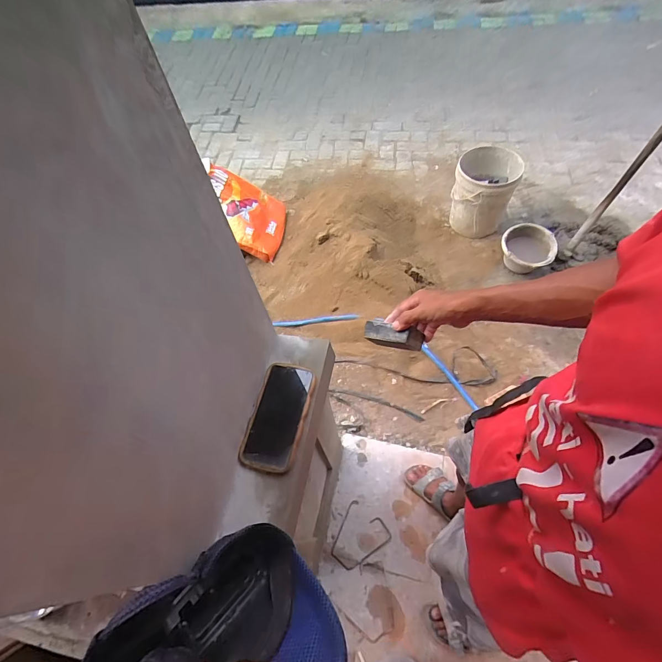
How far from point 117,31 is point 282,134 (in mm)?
2533

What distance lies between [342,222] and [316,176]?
2.183 feet

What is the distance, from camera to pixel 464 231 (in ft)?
6.04

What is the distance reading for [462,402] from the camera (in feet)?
4.54

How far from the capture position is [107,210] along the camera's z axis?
0.803 feet

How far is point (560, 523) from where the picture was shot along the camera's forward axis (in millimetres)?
287

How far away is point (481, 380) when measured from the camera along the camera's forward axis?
139.7cm

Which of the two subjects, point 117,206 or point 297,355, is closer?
point 117,206

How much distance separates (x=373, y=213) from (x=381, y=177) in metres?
0.42

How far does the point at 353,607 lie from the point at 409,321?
0.96m

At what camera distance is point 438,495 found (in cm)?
113.8

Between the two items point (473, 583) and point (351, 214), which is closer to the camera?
point (473, 583)

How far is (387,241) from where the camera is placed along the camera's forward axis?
1.81m

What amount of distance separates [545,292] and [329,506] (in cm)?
100.3

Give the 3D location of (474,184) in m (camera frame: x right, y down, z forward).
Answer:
(0.654, -0.669, 1.652)

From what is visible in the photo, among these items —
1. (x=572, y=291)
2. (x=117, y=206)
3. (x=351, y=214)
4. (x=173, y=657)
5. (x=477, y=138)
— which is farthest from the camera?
(x=477, y=138)

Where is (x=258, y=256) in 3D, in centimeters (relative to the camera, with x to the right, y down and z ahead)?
(-37.2, -38.3, 185.3)

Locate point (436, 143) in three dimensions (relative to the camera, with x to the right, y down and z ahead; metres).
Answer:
(0.650, -1.159, 2.238)

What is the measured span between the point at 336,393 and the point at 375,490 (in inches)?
14.52

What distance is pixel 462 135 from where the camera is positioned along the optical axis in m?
2.26

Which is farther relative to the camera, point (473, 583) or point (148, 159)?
point (473, 583)

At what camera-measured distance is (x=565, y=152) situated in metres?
2.02

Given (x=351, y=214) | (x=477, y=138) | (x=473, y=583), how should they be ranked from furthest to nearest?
(x=477, y=138)
(x=351, y=214)
(x=473, y=583)
